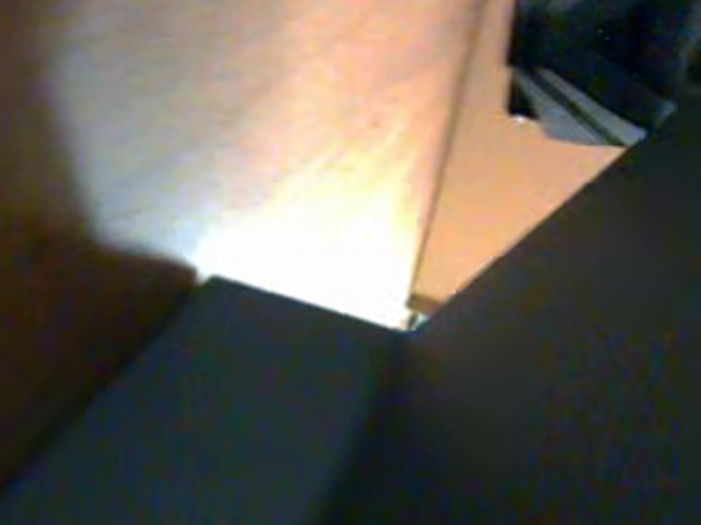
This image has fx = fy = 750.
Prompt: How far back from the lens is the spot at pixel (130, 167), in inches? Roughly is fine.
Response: Depth: 8 in.

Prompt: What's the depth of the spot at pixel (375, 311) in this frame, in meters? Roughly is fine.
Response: The spot at pixel (375, 311) sits about 0.78 m away.

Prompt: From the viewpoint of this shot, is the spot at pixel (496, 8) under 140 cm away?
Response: Yes

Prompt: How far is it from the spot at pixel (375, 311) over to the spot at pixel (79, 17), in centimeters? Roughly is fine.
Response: Estimated: 62 cm.

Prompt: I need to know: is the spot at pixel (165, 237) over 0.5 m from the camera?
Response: No

